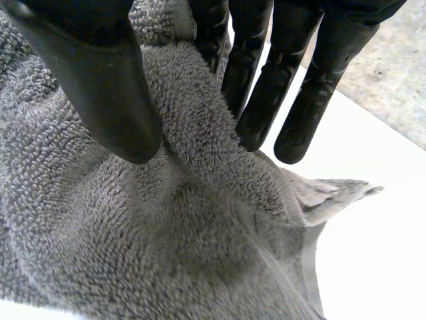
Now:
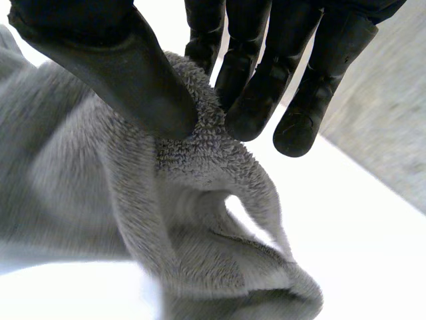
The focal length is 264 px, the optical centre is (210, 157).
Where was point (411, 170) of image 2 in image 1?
[372, 79]
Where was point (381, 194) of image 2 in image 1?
[345, 105]
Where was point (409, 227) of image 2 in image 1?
[369, 131]
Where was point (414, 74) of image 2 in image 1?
out of view
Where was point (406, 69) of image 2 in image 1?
out of view
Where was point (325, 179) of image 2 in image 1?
[291, 93]
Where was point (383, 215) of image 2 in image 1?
[347, 122]
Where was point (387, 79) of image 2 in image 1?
out of view
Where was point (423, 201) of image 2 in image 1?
[382, 108]
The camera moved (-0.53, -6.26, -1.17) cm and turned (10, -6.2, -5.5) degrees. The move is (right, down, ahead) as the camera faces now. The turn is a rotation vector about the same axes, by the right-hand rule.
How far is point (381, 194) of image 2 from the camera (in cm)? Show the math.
Match in image 1: (345, 105)
Lens distortion: small
With the camera's turn undone = (345, 105) rotated by (-10, 6.2, 5.5) degrees = (383, 165)
Shift in y = 165 - 194 = -29 px
Pixels from centre = 165 - 157 = 8 px
Depth = (focal length * move down - pixels from centre * move ahead) / shift = (264 * (-6.26) - 8 * (-1.17)) / (-29) = (-1652.64 - (-9.36)) / (-29) = -1643.28 / (-29) = 56.7 cm
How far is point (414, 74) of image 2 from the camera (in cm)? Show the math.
Match in image 1: out of view, so can't triangulate
Depth by eye ≈ 53.2 cm
